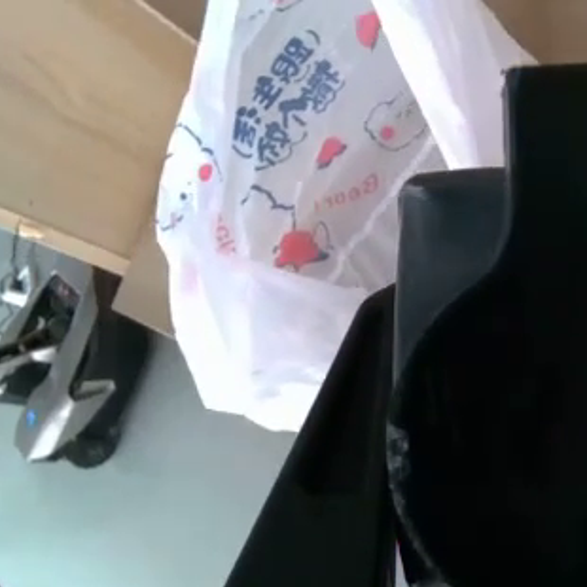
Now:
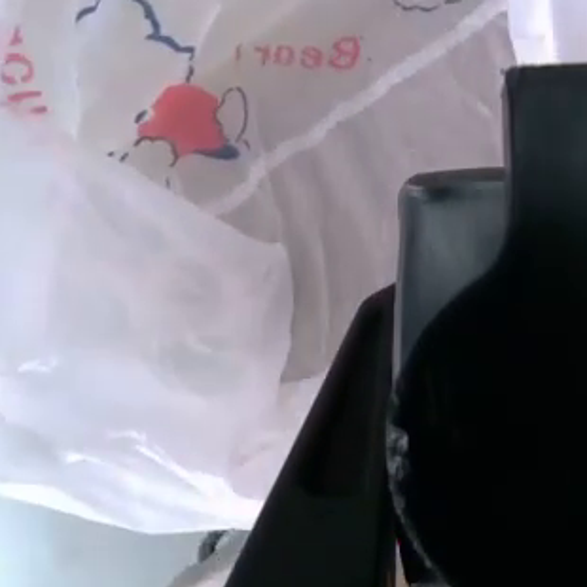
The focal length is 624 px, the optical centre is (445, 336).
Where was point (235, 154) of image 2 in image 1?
[327, 255]
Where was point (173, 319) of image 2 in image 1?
[316, 338]
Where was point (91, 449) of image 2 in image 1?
[293, 387]
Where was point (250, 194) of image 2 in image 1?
[341, 270]
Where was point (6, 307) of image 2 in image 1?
[238, 342]
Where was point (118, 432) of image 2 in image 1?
[303, 379]
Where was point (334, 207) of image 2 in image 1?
[386, 260]
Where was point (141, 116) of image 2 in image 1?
[276, 249]
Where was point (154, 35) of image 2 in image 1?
[274, 205]
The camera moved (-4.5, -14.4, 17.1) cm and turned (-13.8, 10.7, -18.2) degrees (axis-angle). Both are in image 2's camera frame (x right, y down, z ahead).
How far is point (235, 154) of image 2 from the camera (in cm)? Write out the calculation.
In image 1: (327, 255)
Lens distortion: small
Without the rotation = (327, 255) rotated by (13.8, -10.7, 18.2) degrees = (250, 29)
Disparity in y = 29 - 154 = -125 px
Pixels from centre = 29 - 336 = -307 px
Depth = (focal length × move down - pixels from centre × move ahead) / disparity = (624 × (-14.4) - (-307) × 17.1) / (-125) = (-8985.6 - (-5249.7)) / (-125) = -3735.9 / (-125) = 29.9 cm
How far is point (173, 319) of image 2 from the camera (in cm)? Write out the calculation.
In image 1: (316, 338)
Lens distortion: small
Without the rotation = (316, 338) rotated by (13.8, -10.7, 18.2) degrees = (214, 118)
Disparity in y = 118 - 319 = -201 px
Pixels from centre = 118 - 336 = -218 px
Depth = (focal length × move down - pixels from centre × move ahead) / disparity = (624 × (-14.4) - (-218) × 17.1) / (-201) = (-8985.6 - (-3727.8)) / (-201) = -5257.8 / (-201) = 26.2 cm
